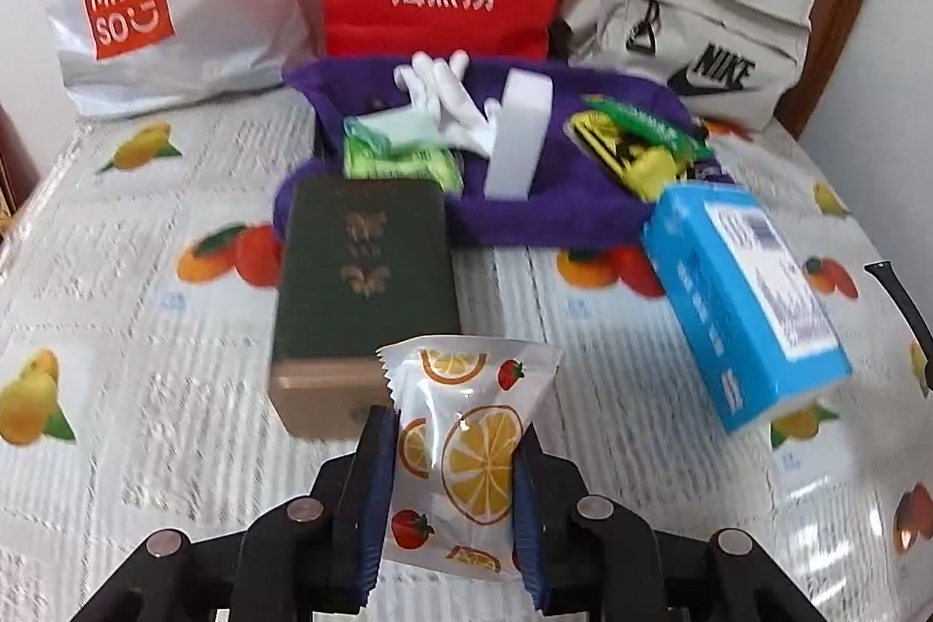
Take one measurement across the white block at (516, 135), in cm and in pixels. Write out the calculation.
Physical size ≈ 3.0 cm
Endpoints: (496, 131), (543, 142)
Size in pixels = √((543 − 496)² + (142 − 131)²) = 48 px
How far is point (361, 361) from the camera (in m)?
0.175
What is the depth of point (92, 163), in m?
0.319
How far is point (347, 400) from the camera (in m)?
0.181
